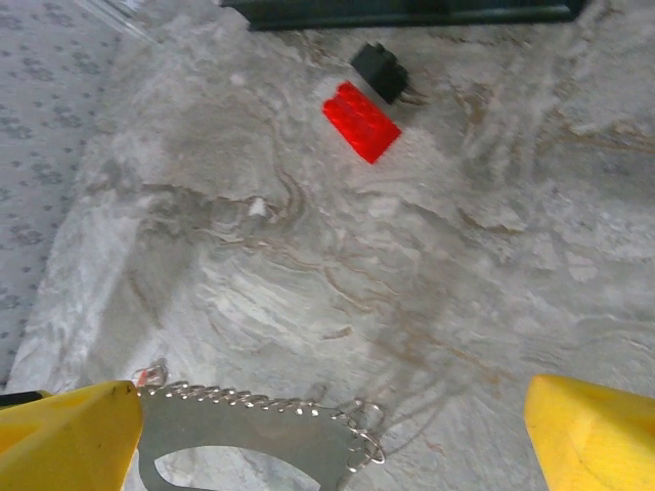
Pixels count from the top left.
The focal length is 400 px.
[request] For this image, is the camera closer to pixel (x=397, y=336) or not, when compared with the red block at (x=360, y=122)?
[reply] yes
[request] camera to pixel (x=498, y=213) distance pls
Answer in mm. A rough figure will do.
[reply] 225
[request] Is pixel (x=190, y=166) in front of pixel (x=562, y=189), as seen from the camera?
[reply] no
[request] camera-to-pixel (x=444, y=104) minus camera-to-pixel (x=512, y=423), in mm? A rough figure will do.
[reply] 73
[request] does pixel (x=330, y=209) exceed 550 millimeters in distance from the camera
[reply] no
